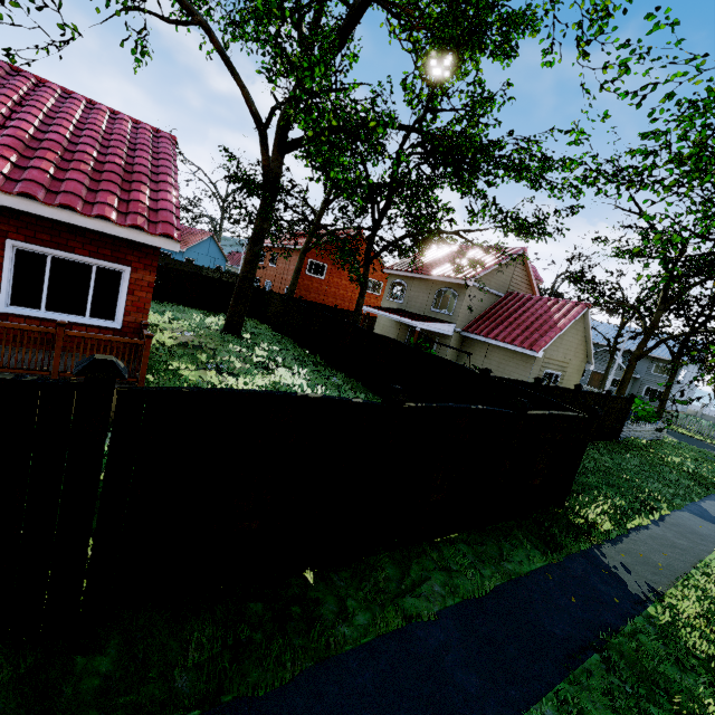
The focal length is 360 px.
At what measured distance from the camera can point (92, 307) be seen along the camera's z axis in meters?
7.80

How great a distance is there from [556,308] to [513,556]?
18177 mm

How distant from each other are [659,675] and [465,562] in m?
2.61

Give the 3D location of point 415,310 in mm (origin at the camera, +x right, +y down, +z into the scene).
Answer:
(4127, -3405, 25641)

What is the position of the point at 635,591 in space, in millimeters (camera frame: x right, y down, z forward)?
(4878, 4112, 6281)

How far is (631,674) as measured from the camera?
456 centimetres

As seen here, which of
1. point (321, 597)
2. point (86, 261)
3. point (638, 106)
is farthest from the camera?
point (86, 261)

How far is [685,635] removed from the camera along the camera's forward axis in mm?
5527

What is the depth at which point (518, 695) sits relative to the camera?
12.7 feet

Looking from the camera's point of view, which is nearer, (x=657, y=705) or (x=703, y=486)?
(x=657, y=705)

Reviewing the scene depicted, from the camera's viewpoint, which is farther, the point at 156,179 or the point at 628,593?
the point at 156,179

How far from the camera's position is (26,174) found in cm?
659

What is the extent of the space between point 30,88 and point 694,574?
19015 millimetres

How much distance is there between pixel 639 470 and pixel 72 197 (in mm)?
19305

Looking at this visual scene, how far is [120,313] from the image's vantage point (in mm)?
8062

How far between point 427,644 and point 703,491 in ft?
51.9

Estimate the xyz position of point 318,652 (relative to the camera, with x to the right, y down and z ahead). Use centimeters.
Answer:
(-40, 306, 371)

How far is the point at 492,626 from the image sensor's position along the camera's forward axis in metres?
4.69

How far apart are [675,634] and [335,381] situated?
11.6 meters

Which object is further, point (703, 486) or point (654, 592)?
point (703, 486)

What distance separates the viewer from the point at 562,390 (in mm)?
13484

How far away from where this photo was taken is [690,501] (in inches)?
478

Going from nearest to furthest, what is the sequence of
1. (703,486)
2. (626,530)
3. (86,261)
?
(86,261) → (626,530) → (703,486)
